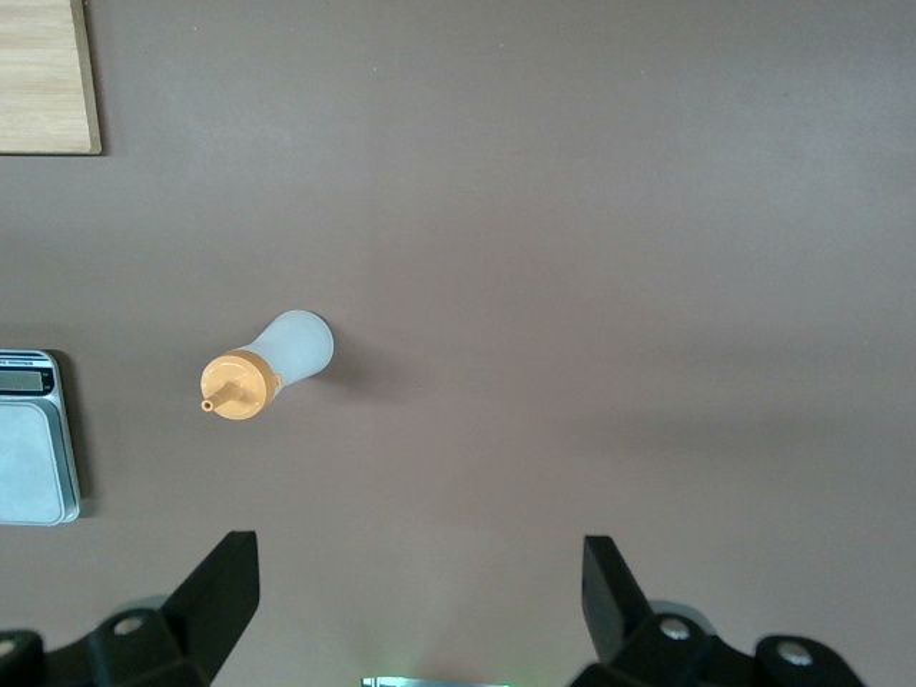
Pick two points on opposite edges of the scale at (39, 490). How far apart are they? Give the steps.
Physical span ≈ 19.7 cm
Edges: (40, 351), (40, 524)
Apparent span = 524 - 351 = 173 px
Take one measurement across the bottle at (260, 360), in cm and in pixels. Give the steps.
Physical span ≈ 4.7 cm
Edges: (249, 344), (280, 389)
Apparent span = √((280 - 249)² + (389 - 344)²) = 55 px
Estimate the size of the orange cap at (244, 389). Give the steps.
Physical span ≈ 5.5 cm
Edges: (204, 369), (268, 401)
Apparent span = √((268 - 204)² + (401 - 369)²) = 72 px
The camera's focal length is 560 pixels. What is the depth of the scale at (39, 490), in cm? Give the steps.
Distance from the camera = focal length · physical span / apparent span = 560 · 19.7 / 173 = 63.8 cm
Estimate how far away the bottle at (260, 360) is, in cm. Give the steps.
Distance from the camera = focal length · physical span / apparent span = 560 · 4.7 / 55 = 47.9 cm
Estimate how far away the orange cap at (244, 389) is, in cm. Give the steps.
Distance from the camera = focal length · physical span / apparent span = 560 · 5.5 / 72 = 42.8 cm
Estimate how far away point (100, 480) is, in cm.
63.8
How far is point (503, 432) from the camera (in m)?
0.594
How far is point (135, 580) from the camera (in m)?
0.668
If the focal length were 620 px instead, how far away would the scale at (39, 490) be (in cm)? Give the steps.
Distance from the camera = focal length · physical span / apparent span = 620 · 19.7 / 173 = 70.6 cm
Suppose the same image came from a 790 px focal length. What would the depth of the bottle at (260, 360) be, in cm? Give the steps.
Distance from the camera = focal length · physical span / apparent span = 790 · 4.7 / 55 = 67.5 cm
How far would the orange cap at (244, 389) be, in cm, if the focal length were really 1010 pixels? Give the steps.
Distance from the camera = focal length · physical span / apparent span = 1010 · 5.5 / 72 = 77.2 cm
